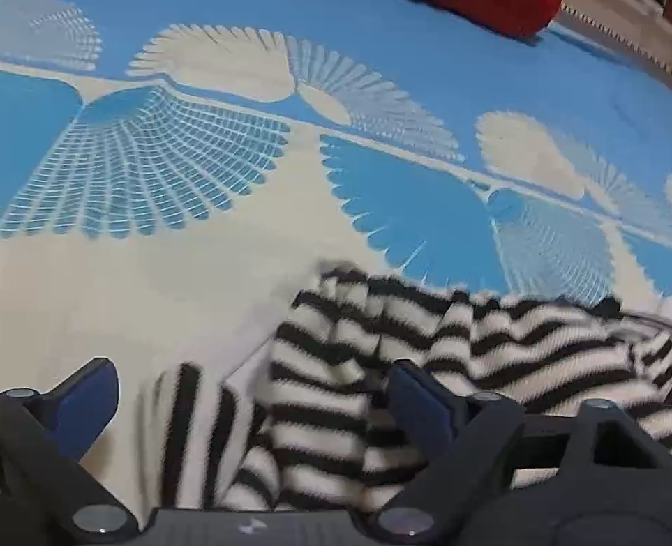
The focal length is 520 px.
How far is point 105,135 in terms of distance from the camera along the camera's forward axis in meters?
0.30

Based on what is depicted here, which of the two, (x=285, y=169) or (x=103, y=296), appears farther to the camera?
(x=285, y=169)

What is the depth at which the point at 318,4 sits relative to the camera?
1.858 feet

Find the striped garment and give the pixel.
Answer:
(513, 355)

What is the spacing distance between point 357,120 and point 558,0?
577 mm

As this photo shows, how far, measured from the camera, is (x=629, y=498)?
63 millimetres

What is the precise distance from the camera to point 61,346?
0.663 feet

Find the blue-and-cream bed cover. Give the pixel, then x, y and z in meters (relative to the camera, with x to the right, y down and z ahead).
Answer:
(131, 139), at (-0.127, -0.084, 0.300)

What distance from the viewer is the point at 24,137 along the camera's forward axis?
0.27 m

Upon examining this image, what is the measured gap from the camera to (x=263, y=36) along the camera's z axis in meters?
0.46

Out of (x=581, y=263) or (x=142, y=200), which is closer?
(x=142, y=200)

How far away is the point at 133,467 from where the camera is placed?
18.3 centimetres

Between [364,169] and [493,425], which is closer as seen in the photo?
[493,425]

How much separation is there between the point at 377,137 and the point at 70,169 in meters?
0.23

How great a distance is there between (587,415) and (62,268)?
0.746 feet

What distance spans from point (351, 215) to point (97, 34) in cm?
27.0

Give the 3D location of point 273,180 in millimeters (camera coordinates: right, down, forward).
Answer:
(-39, -58, 323)

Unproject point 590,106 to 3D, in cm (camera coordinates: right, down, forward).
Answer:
(38.6, -23.8, 68.3)

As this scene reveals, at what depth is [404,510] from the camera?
66 millimetres
